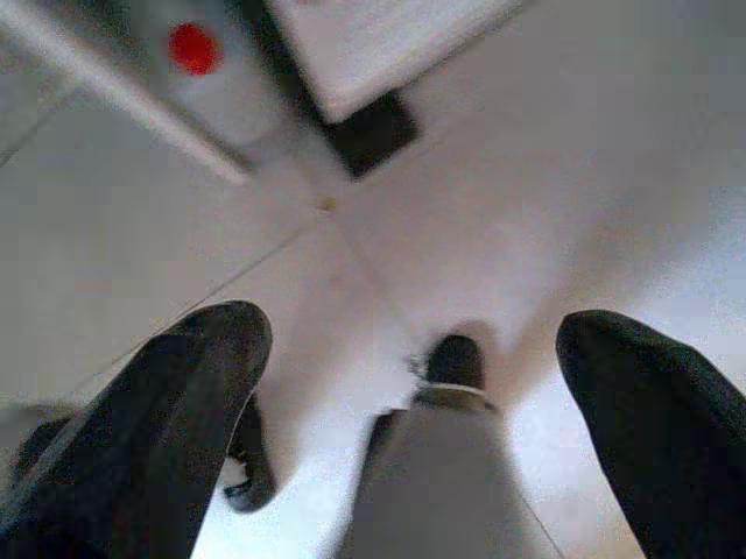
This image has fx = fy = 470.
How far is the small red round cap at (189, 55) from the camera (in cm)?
40.9
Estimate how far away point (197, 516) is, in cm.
7.6
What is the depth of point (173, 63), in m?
0.414
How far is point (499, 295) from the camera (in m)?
0.608
